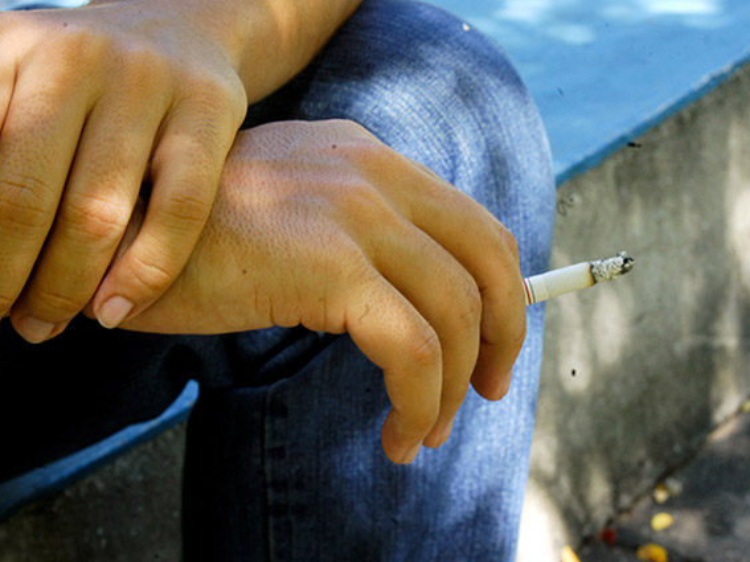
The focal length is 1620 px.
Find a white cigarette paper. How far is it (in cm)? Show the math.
Pixel: (576, 278)
Opposite edges: (525, 291), (634, 261)
Span in the image = √((634 − 525)² + (291 − 261)²) = 113 px
Real span ≈ 3.5 cm
Distance from the camera = focal length × real span ÷ span in the image = 1620 × 3.5 ÷ 113 = 50.2 cm
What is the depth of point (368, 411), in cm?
54.8
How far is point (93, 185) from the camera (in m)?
0.44
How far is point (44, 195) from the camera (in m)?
0.43
